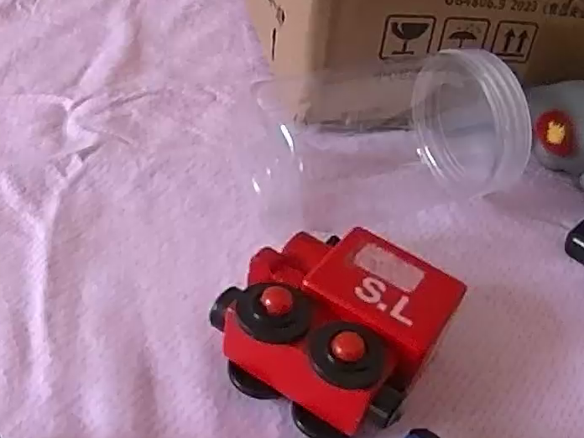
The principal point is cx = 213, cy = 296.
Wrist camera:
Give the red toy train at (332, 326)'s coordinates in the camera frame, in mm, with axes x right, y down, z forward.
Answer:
[30, 9, 142]
